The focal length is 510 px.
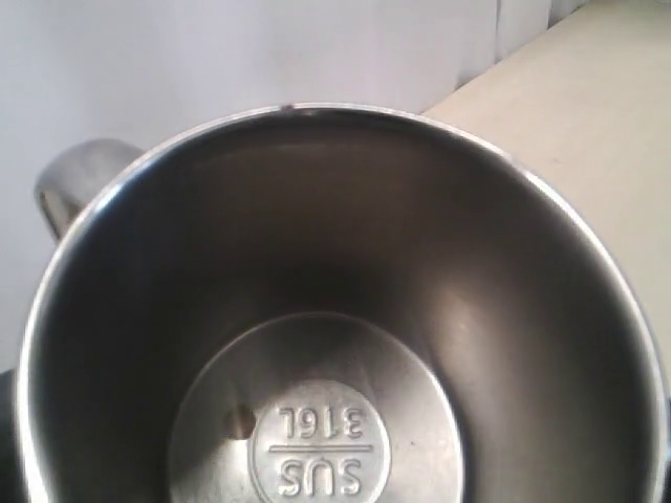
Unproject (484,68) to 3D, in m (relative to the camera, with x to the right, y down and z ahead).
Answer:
(0.150, -0.159, 0.516)

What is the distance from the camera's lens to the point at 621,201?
1.155ft

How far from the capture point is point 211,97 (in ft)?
0.988

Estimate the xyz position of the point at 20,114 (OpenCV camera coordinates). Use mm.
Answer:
(-140, -51, 233)

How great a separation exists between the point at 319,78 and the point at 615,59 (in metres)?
0.335

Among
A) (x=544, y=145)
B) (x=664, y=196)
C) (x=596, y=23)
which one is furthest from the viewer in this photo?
(x=596, y=23)

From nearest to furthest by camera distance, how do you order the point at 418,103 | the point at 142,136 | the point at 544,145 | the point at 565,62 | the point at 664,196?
the point at 142,136 < the point at 664,196 < the point at 544,145 < the point at 418,103 < the point at 565,62

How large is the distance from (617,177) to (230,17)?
285 millimetres

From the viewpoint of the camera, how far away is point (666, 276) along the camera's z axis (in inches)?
11.72

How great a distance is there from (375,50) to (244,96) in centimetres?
12.2

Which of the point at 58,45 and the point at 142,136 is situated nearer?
the point at 58,45

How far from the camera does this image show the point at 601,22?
1.938ft

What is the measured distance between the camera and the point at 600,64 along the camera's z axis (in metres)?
0.512

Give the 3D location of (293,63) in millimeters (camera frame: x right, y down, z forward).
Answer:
(-26, -107, 336)

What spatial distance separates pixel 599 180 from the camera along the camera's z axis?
1.220 feet

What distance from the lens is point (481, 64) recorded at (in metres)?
0.507

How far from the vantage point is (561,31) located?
58.1 centimetres

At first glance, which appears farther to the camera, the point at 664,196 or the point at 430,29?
the point at 430,29

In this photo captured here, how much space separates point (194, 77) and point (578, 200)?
263 millimetres

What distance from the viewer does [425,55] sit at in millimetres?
434

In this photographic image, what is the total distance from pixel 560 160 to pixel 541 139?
0.106 feet

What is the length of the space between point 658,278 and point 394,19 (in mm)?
249
